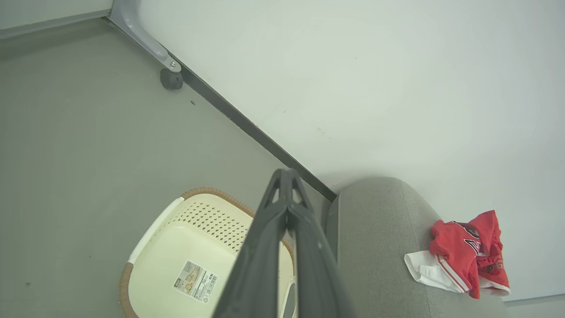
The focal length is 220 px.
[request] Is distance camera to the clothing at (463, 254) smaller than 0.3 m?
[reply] no
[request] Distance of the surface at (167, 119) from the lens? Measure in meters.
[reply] 0.591
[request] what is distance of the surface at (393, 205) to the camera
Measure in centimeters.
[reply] 64.3
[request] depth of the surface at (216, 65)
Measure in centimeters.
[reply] 64.0
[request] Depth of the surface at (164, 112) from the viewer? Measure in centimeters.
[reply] 59.3
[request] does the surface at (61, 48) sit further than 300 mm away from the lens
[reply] yes
